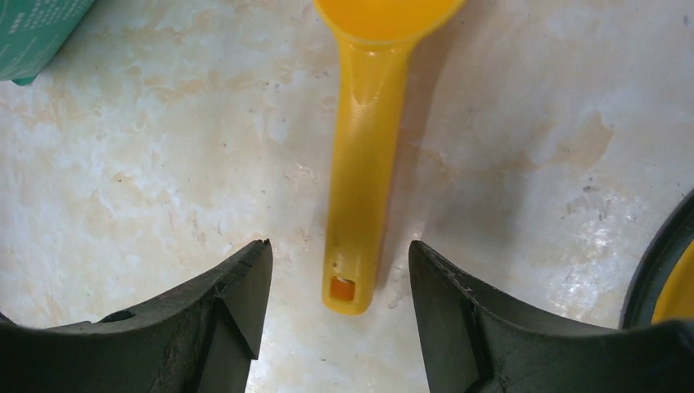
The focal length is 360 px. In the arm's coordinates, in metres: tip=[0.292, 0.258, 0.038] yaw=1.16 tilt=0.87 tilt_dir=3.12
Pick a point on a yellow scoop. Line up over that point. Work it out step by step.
Yellow scoop: at (379, 28)
Going straight down, the gripper lands at: (337, 247)
Error right in the image ~ 0.024 m
Error up in the image ~ 0.078 m
Image right, in the arm's axes = (cos(yaw), sin(yaw)) = (cos(1.16), sin(1.16)) = (0.399, 0.917)
Image up, in the arm's axes = (-sin(yaw), cos(yaw)) = (-0.917, 0.399)
Move = error right * image right + error up * image up = 0.024 * (0.399, 0.917) + 0.078 * (-0.917, 0.399) = (-0.062, 0.053) m
Goal = tip + move = (0.292, 0.258) + (-0.062, 0.053) = (0.230, 0.311) m
Length of the move = sqrt((-0.062)**2 + 0.053**2) = 0.082 m
Lined up before moving (within 0.02 m)? 0.082 >= 0.02, so no
